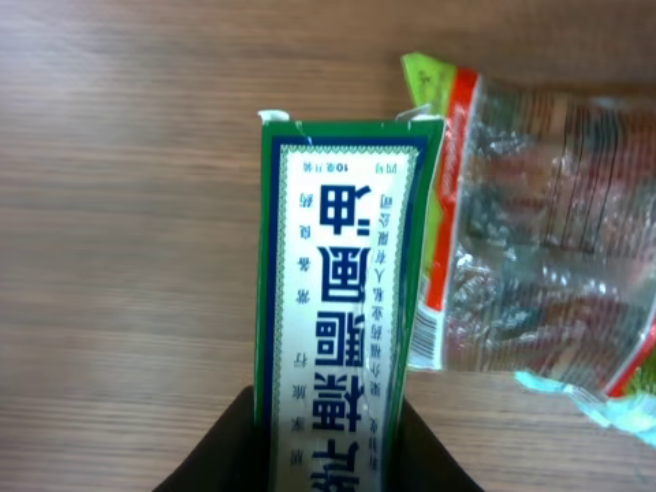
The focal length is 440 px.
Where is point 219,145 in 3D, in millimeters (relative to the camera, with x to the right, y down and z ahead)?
(-48, -45, 196)

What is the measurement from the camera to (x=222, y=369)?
23.5 centimetres

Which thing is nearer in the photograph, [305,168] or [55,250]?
[305,168]

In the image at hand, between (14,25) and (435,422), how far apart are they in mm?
275

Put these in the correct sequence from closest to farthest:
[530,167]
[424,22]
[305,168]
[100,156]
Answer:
[305,168]
[530,167]
[424,22]
[100,156]

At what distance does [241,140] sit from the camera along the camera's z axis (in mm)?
195

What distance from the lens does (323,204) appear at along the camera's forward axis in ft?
0.25

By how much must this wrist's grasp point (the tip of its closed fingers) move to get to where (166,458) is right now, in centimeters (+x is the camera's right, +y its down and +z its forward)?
(-9.4, 9.0, 16.3)

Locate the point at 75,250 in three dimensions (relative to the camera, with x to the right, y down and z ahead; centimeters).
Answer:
(-12.4, 0.2, 21.4)

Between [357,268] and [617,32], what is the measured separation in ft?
0.57

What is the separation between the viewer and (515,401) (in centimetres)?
23.6

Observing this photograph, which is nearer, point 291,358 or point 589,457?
point 291,358

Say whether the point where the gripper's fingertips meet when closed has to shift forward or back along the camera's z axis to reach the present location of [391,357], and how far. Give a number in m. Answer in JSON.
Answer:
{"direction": "back", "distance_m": 0.019}

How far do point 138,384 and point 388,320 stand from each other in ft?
0.69

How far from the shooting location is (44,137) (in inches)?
7.74

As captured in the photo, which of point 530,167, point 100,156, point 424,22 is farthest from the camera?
point 100,156

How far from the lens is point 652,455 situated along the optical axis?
0.24 m

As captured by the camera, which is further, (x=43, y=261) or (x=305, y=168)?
(x=43, y=261)

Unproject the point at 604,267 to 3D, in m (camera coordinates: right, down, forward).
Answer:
(0.093, 0.007, 0.149)

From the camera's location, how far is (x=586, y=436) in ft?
0.79

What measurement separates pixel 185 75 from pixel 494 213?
137 millimetres

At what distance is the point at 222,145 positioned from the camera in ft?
0.64

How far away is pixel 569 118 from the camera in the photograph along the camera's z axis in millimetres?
151

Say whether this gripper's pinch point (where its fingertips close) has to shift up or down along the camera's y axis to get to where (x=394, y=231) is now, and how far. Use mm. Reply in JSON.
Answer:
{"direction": "up", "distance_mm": 37}

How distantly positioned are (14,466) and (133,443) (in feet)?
0.26

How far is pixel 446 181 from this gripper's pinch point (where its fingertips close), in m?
0.10

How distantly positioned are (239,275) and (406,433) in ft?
0.51
